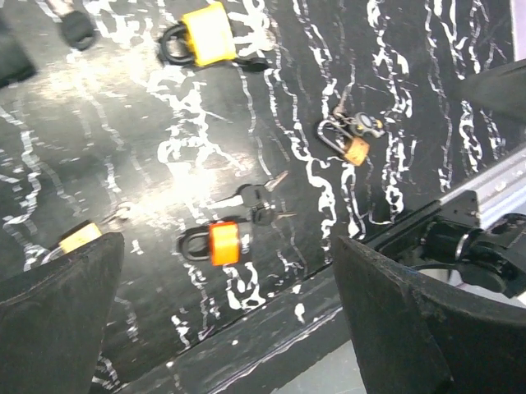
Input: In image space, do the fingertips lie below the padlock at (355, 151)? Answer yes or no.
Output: Yes
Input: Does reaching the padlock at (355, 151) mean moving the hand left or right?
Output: Right
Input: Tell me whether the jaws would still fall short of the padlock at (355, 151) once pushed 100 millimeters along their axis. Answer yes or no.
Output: Yes
